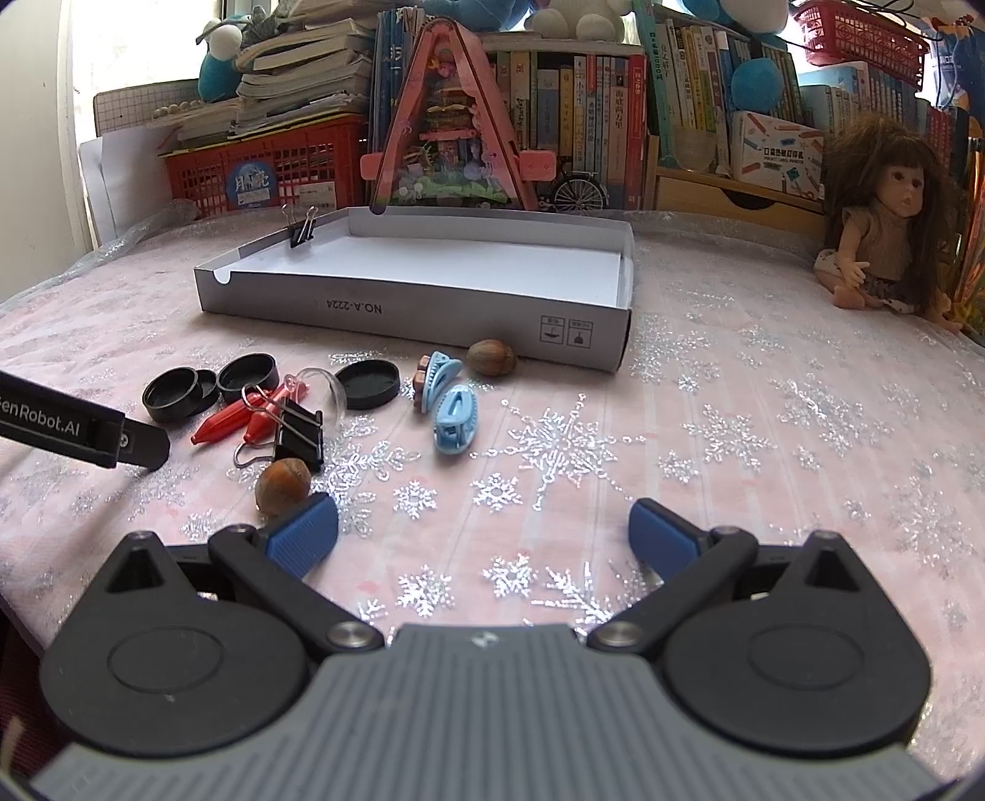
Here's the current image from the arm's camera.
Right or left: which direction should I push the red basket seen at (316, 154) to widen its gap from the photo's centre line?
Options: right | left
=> left
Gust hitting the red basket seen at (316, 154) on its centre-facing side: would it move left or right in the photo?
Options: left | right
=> left
